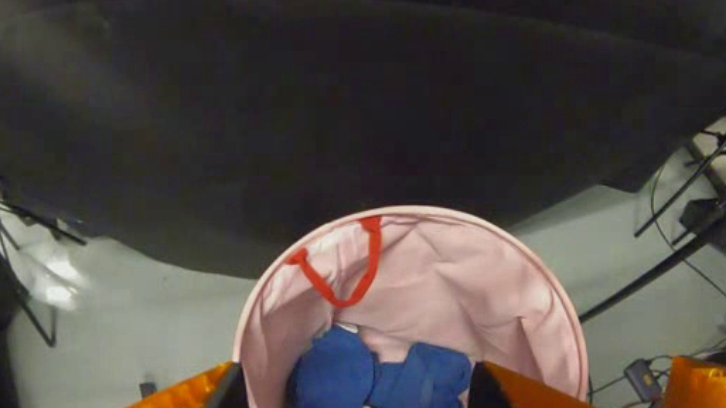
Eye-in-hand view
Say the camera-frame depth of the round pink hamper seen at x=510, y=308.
Somewhere near 51.9 centimeters.
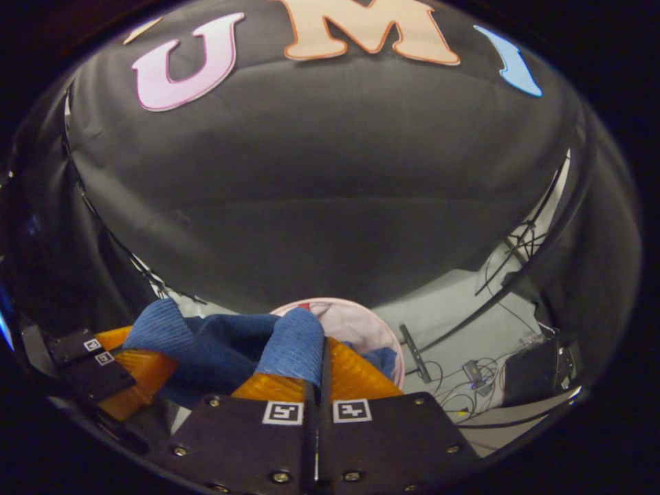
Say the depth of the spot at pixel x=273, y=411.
Somewhere near 5.9 centimeters.
